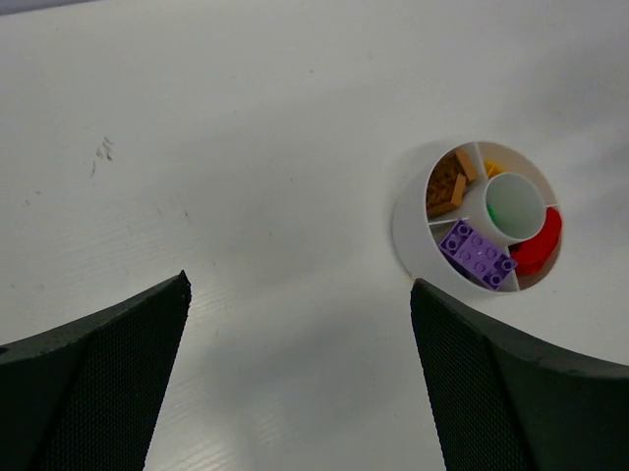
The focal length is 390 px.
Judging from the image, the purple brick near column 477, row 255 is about 6 centimetres long.
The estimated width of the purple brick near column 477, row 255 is 3 centimetres.
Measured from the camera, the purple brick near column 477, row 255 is 33 centimetres away.
